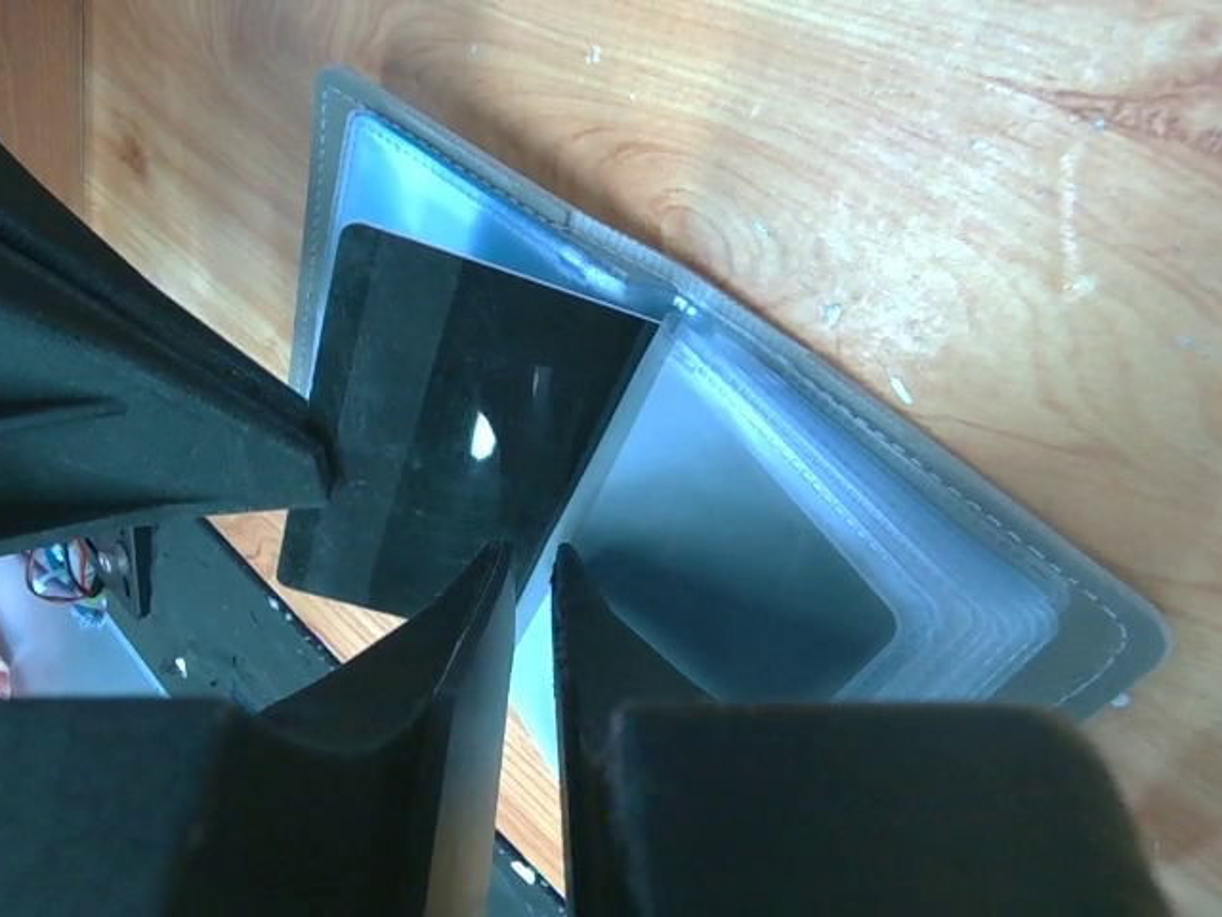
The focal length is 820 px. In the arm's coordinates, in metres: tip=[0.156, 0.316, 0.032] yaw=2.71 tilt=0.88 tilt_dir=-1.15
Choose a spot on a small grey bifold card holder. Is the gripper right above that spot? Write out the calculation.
Small grey bifold card holder: pixel (560, 400)
Where the gripper would land: (593, 531)
Offset right in the picture ≈ 0.007 m, after correcting for the viewing angle (in raw pixels, the point is left of the landing spot)
Offset up in the picture ≈ 0.031 m
Picture right, in the arm's axes = (cos(yaw), sin(yaw)) = (cos(2.71), sin(2.71)) = (-0.908, 0.418)
Picture up, in the arm's axes = (-sin(yaw), cos(yaw)) = (-0.418, -0.908)
Move = offset right · picture right + offset up · picture up = 0.007 · (-0.908, 0.418) + 0.031 · (-0.418, -0.908) = (-0.019, -0.025) m
New position = tip + move = (0.156, 0.316) + (-0.019, -0.025) = (0.137, 0.291) m
Length of the move = √((-0.019)² + (-0.025)²) = 0.031 m
Lined up (within 0.02 m)? 0.031 ≥ 0.02, so no
